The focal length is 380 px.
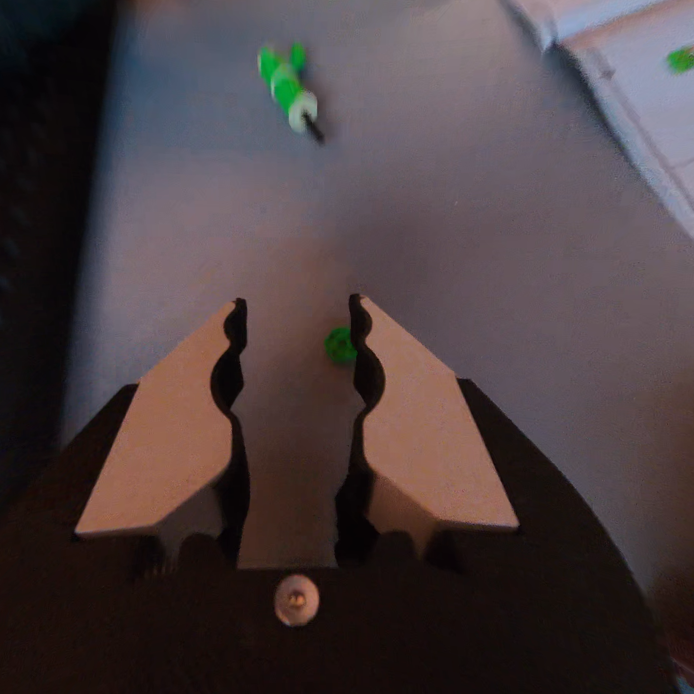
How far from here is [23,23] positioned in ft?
0.691

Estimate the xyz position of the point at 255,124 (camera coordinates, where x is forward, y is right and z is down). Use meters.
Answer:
(0.223, -0.058, -0.137)

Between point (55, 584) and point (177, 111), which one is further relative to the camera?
point (177, 111)

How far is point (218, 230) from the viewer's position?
7.94 inches

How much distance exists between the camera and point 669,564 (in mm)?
146

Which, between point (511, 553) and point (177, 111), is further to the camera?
point (177, 111)

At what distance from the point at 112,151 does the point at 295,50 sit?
0.132 metres

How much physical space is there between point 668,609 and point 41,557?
0.595ft

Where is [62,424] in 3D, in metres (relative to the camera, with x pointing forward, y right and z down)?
(0.174, -0.141, 0.038)

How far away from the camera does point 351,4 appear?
248 millimetres

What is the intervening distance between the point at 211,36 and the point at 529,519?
1.096 feet

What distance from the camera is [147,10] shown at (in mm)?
270

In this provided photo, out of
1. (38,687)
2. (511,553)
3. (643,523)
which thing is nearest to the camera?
(38,687)

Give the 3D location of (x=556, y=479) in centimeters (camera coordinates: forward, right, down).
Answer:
(7.6, 3.7, 2.4)

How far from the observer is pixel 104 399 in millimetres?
177

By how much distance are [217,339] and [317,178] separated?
13.8cm

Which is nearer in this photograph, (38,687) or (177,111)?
(38,687)

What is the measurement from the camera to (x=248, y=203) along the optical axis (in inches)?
8.10

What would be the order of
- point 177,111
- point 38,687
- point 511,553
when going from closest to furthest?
point 38,687 < point 511,553 < point 177,111

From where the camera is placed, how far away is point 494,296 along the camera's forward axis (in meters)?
0.179

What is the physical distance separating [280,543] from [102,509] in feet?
0.348

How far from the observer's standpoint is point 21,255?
0.595 feet

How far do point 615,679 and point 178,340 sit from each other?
182 millimetres
